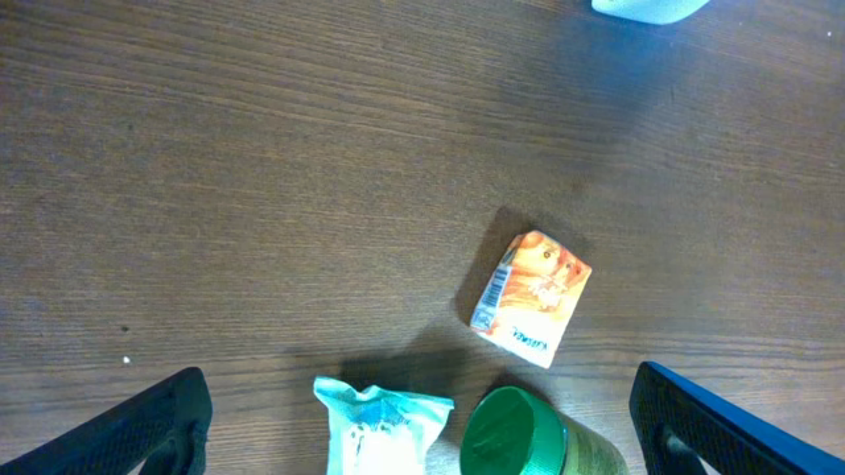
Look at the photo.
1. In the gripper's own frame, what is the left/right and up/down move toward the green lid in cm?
5.3 to the right / 13.6 down
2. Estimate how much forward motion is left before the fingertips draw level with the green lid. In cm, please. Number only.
9.7
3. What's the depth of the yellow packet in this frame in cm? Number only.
27.4
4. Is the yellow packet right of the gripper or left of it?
right
